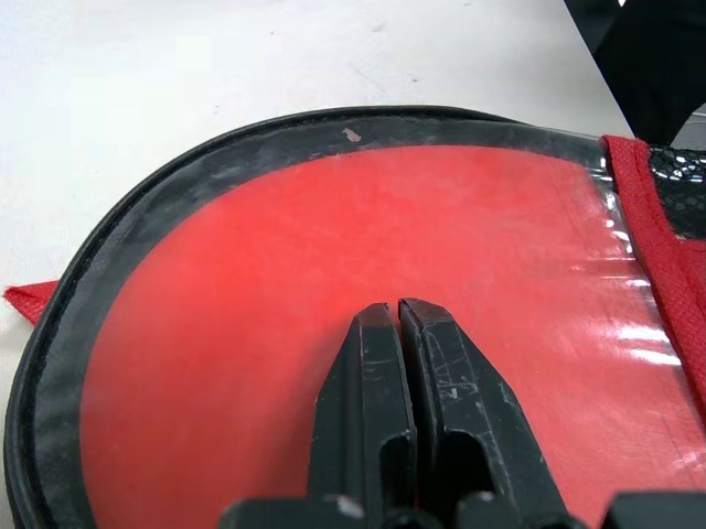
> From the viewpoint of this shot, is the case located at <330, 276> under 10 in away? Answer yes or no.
Yes
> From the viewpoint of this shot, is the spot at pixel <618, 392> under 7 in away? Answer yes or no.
Yes
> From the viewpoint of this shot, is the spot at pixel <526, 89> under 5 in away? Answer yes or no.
No
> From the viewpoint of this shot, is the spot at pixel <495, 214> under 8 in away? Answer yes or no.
Yes
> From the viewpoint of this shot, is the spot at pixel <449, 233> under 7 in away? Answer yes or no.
Yes
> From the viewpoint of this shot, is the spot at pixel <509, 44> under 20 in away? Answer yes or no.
Yes
